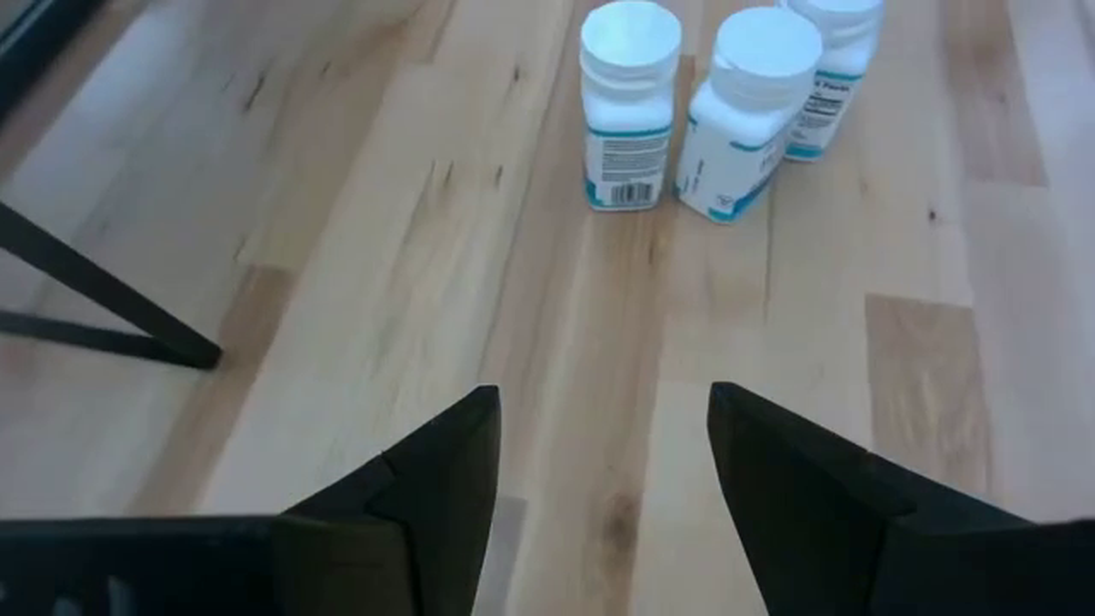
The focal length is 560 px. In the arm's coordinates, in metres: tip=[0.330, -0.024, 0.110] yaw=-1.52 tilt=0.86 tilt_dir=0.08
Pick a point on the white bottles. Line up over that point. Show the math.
White bottles: at (628, 112)
Going straight down, the gripper lands at: (591, 513)
Gap right in the picture ~ 0.018 m
Gap up in the picture ~ 0.142 m
Picture right, in the arm's axes = (cos(yaw), sin(yaw)) = (cos(-1.52), sin(-1.52)) = (0.051, -0.999)
Picture up, in the arm's axes = (-sin(yaw), cos(yaw)) = (0.999, 0.051)
Move = gap right * picture right + gap up * picture up = 0.018 * (0.051, -0.999) + 0.142 * (0.999, 0.051) = (0.143, -0.011) m
Goal = tip + move = (0.330, -0.024) + (0.143, -0.011) = (0.473, -0.035) m
Distance to move = sqrt(0.143**2 + (-0.011)**2) = 0.143 m
Already lined up (within 0.02 m)? 0.143 >= 0.02, so no
